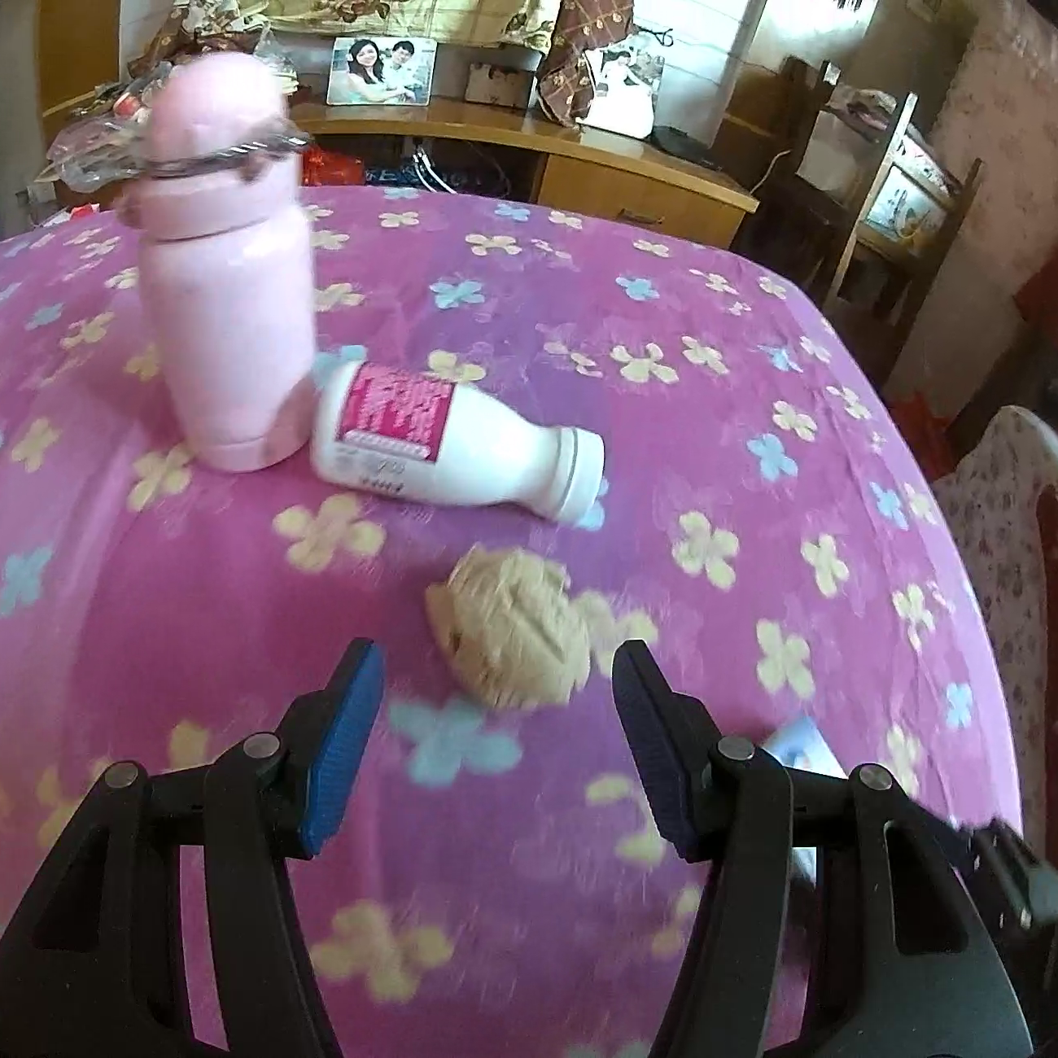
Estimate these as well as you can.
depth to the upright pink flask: 14 cm
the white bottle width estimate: 5 cm
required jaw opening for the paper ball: 4 cm
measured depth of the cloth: 33 cm
